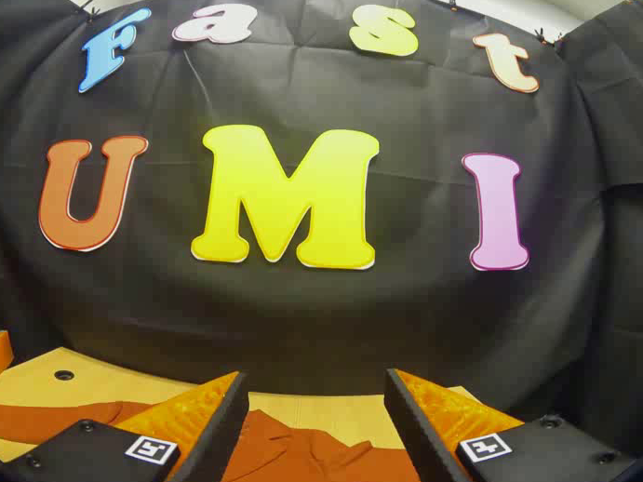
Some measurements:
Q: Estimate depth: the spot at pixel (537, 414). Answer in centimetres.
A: 55.0
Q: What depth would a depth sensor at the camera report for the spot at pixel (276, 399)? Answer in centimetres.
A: 57.5
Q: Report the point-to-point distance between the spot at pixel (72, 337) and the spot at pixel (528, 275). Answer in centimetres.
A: 117.6
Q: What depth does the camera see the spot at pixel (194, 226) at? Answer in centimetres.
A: 53.4
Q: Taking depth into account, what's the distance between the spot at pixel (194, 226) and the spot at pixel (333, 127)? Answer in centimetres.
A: 35.2
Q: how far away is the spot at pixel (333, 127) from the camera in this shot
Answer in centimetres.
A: 56.4
